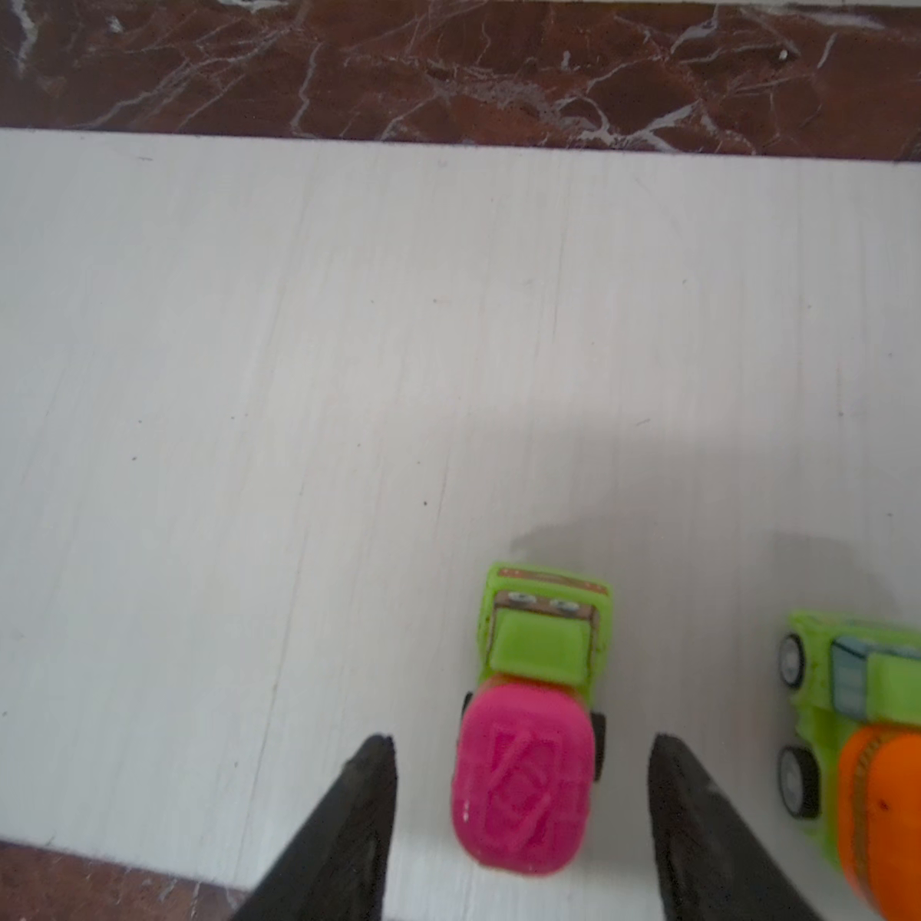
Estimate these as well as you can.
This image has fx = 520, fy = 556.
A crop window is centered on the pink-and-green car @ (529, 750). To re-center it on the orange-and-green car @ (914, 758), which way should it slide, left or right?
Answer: Right.
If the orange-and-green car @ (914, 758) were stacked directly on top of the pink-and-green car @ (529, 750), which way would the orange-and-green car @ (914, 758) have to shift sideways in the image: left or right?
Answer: Left.
